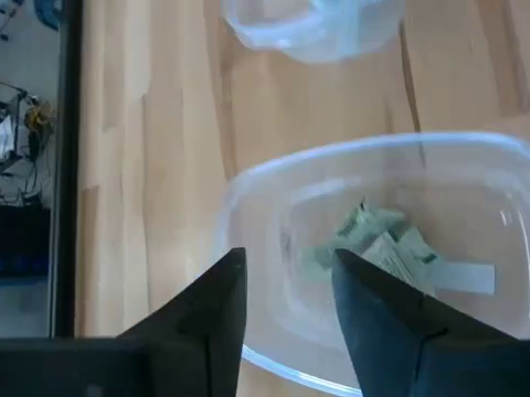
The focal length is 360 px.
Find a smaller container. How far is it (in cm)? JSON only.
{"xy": [322, 31], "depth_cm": 15.4}
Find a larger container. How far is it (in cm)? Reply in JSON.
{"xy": [487, 193], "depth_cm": 15.0}
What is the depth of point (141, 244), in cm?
30.8
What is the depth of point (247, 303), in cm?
21.1
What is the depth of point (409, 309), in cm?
6.8
